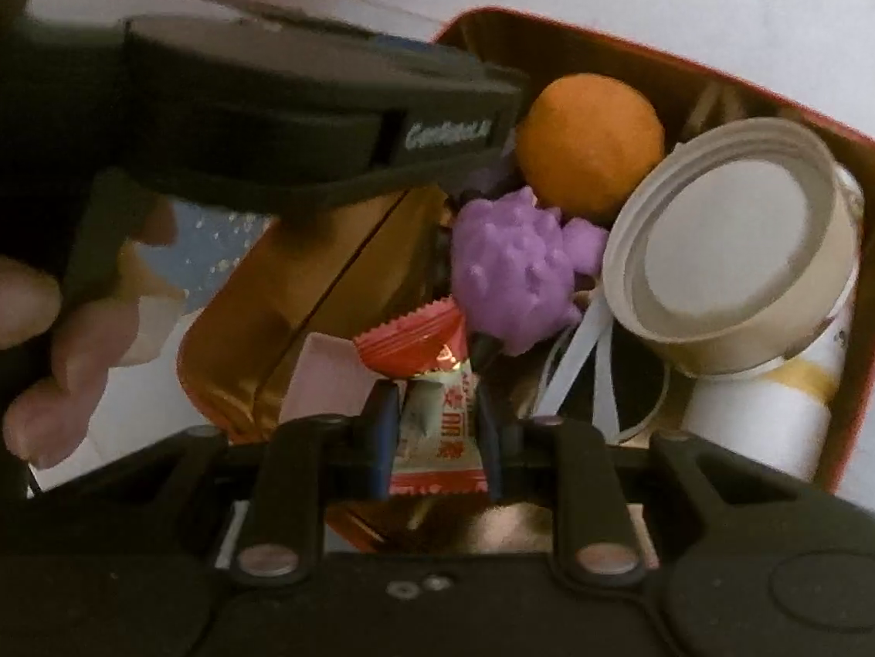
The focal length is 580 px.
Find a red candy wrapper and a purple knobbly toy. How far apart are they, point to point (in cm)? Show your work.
Red candy wrapper: pixel (423, 348), depth ≈ 13.4 cm
Purple knobbly toy: pixel (518, 264), depth ≈ 16.7 cm
Gap in the image plane ≈ 3.3 cm
Depth gap = 16.7 − 13.4 = 3.3 cm
Distance = √(gap in the image plane² + depth gap²) = √(3.3² + 3.3²) = 4.7 cm
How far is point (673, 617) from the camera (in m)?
0.045
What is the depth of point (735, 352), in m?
0.128
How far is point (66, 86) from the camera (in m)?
0.060
